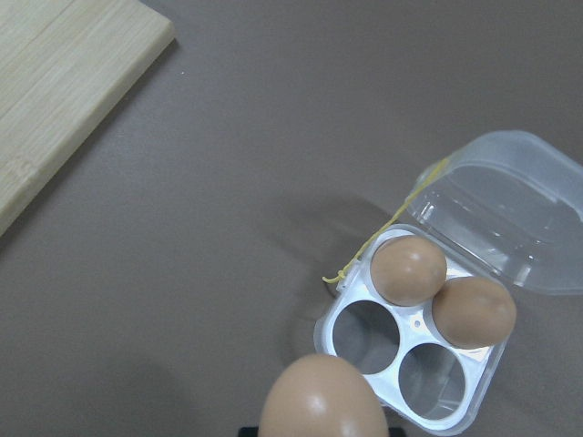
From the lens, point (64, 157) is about 27.4 centimetres away.
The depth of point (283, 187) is 30.0 centimetres.
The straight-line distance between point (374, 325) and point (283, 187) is 11.3 centimetres.
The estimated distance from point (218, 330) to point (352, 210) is 12.4 centimetres.
